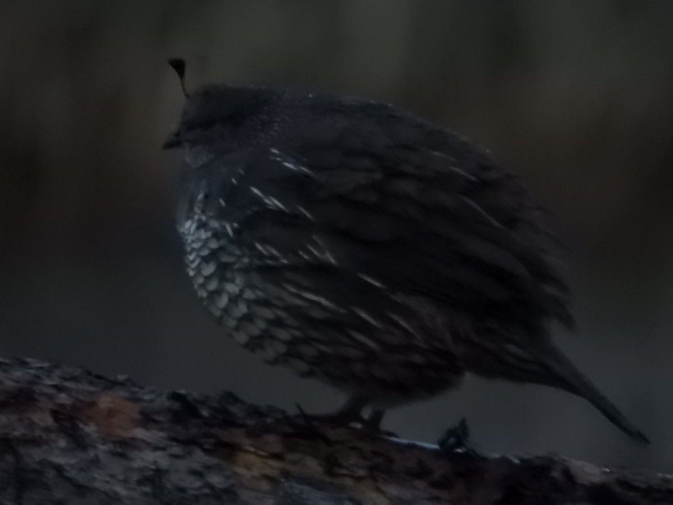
- more remote of the surface at (x=651, y=371) and the bird: surface at (x=651, y=371)
- sensor-to-surface at (x=26, y=69) distance (centimetres): 75.4
- the surface at (x=95, y=140) distance from lens (centimetres): 75.2
- range to the surface at (x=53, y=1) (centimetres): 74.5
